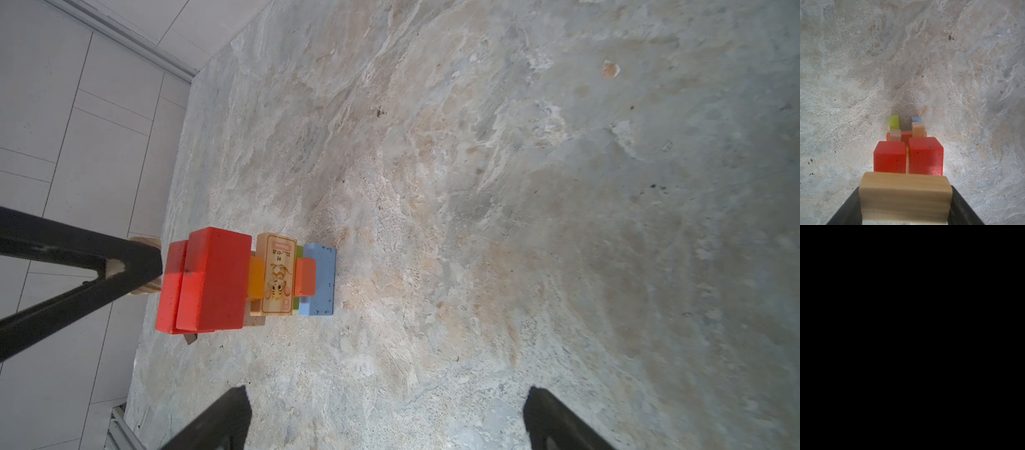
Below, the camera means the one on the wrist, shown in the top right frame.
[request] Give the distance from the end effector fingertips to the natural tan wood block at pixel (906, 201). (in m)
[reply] 0.014 m in a straight line.
